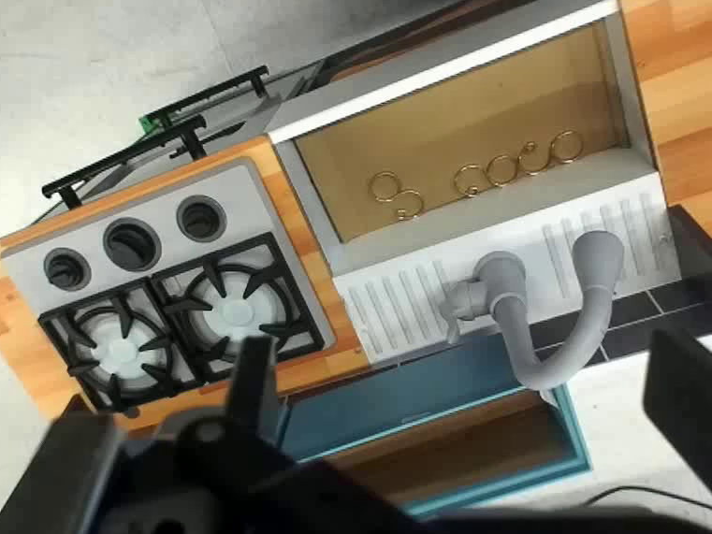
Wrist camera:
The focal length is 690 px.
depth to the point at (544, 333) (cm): 68
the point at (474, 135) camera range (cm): 72
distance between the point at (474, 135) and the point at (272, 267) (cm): 25
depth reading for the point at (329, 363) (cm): 75
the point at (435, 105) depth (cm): 71
